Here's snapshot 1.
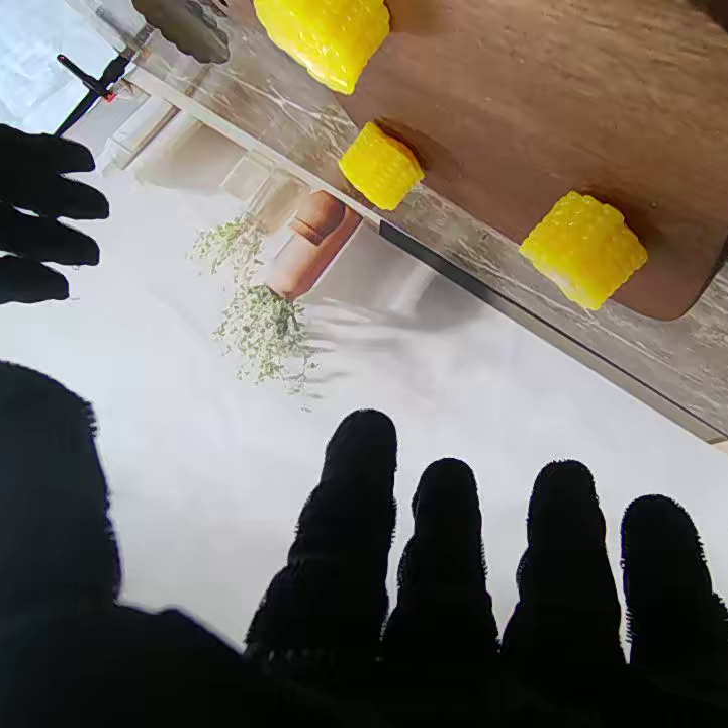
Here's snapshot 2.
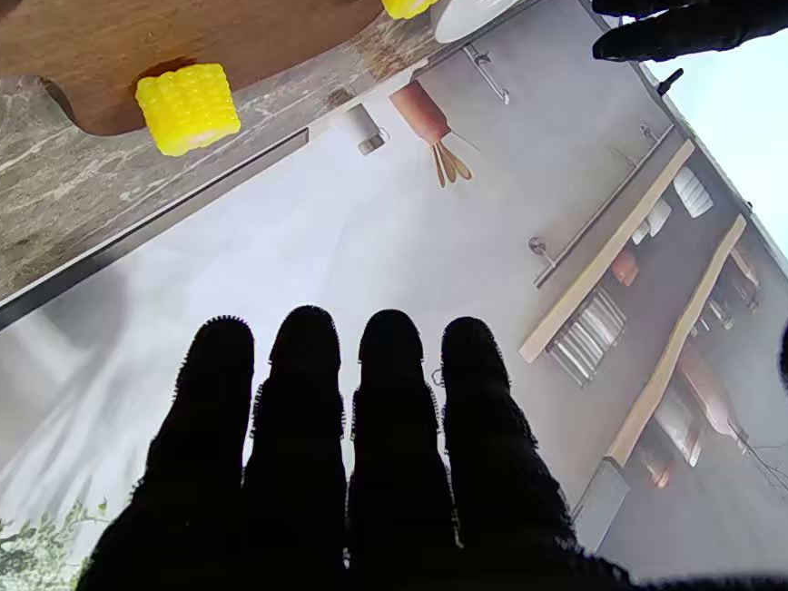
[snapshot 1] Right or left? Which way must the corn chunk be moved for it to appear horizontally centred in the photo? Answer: left
